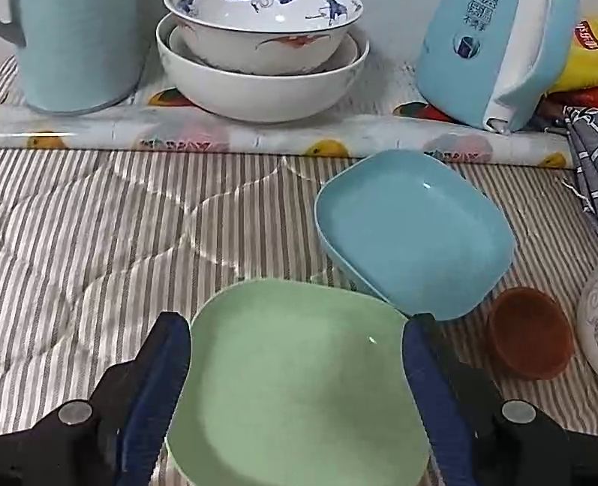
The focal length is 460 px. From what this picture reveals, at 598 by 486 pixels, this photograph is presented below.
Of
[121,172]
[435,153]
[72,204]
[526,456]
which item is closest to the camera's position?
[526,456]

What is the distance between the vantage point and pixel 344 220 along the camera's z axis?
13.79 inches

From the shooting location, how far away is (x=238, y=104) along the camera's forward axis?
35.1 cm

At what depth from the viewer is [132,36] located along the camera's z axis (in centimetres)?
38.8

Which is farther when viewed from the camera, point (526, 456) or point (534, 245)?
point (534, 245)

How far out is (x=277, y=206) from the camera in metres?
0.36

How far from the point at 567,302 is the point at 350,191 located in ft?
0.68

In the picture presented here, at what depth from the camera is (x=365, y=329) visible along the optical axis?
0.932 ft

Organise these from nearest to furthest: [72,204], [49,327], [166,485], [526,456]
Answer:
[526,456] → [166,485] → [49,327] → [72,204]

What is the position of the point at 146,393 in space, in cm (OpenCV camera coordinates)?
(-3.0, 3.0, 8.5)

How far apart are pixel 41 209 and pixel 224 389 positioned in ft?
0.67

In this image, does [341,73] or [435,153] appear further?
[435,153]

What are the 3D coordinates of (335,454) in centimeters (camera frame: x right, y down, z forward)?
(2.1, 12.2, 24.6)

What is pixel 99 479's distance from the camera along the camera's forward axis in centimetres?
6.6

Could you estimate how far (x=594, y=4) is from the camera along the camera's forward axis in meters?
0.49

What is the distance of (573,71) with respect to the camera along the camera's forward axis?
1.484ft

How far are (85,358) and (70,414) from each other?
0.21m

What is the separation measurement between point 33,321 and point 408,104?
0.41m

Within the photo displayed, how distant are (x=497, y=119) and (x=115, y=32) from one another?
378 mm

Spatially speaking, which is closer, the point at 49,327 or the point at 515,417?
the point at 515,417

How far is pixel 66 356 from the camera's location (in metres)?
0.26

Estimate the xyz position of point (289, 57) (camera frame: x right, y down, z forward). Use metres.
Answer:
(-0.007, -0.145, 0.342)

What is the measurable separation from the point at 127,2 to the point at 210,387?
33.3 cm
